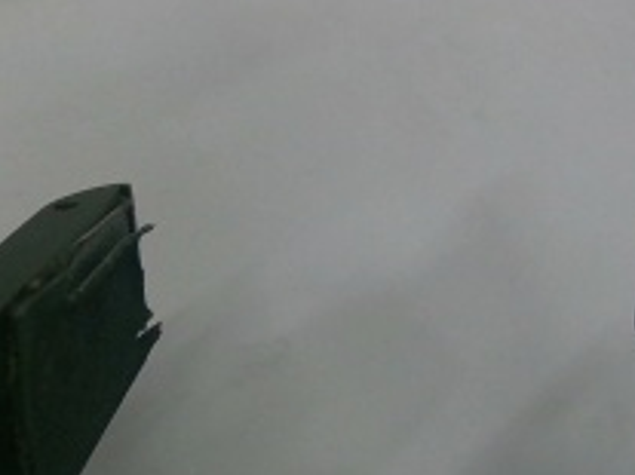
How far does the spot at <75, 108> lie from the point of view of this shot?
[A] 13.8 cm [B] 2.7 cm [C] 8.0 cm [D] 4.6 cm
[A] 13.8 cm
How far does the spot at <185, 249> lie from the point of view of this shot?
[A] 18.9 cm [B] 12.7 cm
[B] 12.7 cm
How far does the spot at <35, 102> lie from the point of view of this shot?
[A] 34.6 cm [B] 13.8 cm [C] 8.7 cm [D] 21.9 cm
[B] 13.8 cm
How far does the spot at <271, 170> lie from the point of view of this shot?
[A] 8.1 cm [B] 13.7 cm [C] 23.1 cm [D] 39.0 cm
[B] 13.7 cm
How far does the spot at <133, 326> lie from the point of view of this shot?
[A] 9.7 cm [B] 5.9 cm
[A] 9.7 cm
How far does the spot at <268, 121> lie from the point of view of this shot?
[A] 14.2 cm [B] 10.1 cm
[A] 14.2 cm
